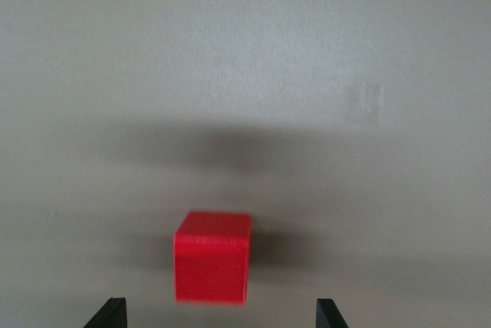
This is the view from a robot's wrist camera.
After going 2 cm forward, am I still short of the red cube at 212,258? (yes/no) Yes
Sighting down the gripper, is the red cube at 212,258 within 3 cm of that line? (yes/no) Yes
